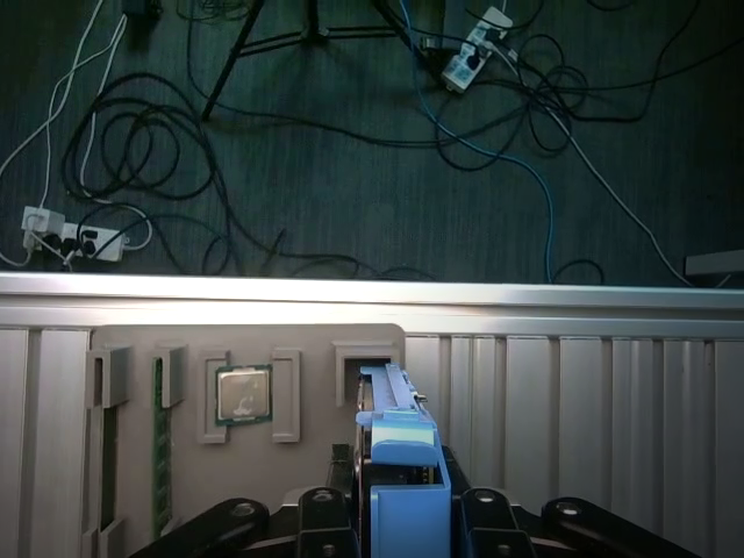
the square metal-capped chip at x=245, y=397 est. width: 35 millimetres
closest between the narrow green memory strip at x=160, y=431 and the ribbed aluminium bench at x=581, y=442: The narrow green memory strip
